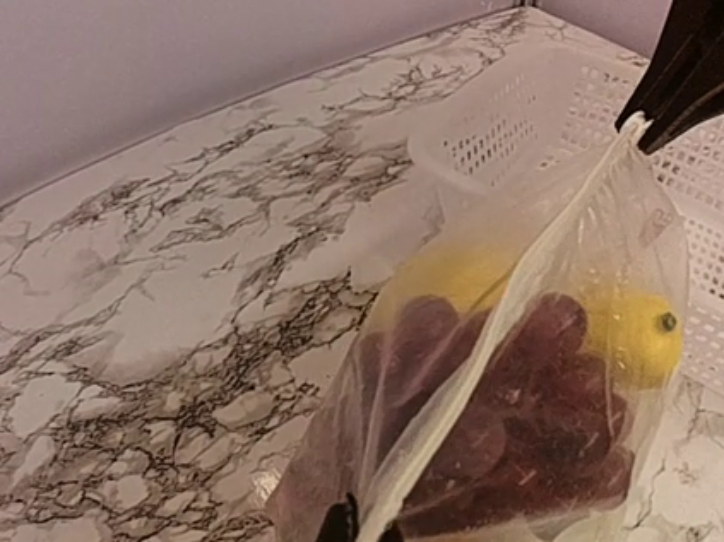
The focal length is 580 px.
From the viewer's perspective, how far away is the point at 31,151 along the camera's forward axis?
505 millimetres

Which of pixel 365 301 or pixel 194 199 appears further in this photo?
pixel 194 199

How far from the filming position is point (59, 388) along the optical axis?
1.173 feet

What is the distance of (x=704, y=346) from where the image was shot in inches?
12.57

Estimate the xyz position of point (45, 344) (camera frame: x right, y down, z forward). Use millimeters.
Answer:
(-234, 58, 383)

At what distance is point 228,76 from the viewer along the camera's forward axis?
0.613 meters

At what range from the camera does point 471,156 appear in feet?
1.447

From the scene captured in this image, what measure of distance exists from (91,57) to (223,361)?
337 millimetres

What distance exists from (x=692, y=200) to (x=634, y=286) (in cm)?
34.5

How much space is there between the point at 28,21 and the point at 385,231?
0.378 m

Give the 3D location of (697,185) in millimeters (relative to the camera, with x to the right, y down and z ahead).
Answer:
(315, -75, 475)

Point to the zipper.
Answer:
(466, 382)

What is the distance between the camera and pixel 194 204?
49.1 centimetres

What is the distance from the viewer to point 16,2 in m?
0.413

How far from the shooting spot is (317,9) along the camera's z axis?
636 mm

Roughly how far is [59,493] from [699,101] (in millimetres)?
405

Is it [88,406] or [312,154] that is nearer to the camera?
[88,406]

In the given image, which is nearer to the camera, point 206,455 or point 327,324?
point 206,455
